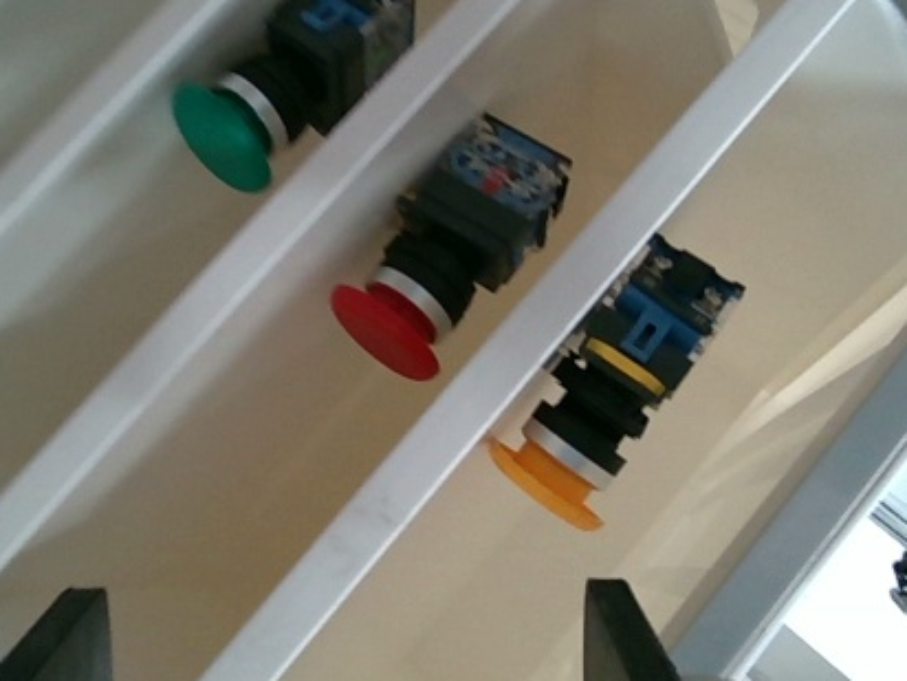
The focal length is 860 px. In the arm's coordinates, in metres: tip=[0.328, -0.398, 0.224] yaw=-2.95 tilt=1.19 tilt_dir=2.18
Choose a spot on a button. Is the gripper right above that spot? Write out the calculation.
Button: pixel (575, 452)
Where the gripper would land: (331, 586)
Error right in the image ≈ 0.071 m
Error up in the image ≈ -0.053 m (as if seen from straight overhead; perspective puts the point's pixel above the landing spot)
Image right, in the arm's axes = (cos(yaw), sin(yaw)) = (cos(-2.95), sin(-2.95)) = (-0.982, -0.190)
Image up, in the arm's axes = (-sin(yaw), cos(yaw)) = (0.190, -0.982)
Move = error right * image right + error up * image up = 0.071 * (-0.982, -0.190) + (-0.053) * (0.190, -0.982) = (-0.080, 0.039) m
Target = tip + move = (0.328, -0.398) + (-0.080, 0.039) = (0.248, -0.359) m
Distance to move = sqrt((-0.080)^2 + 0.039^2) = 0.089 m
Lined up (within 0.02 m)? 0.089 >= 0.02, so no
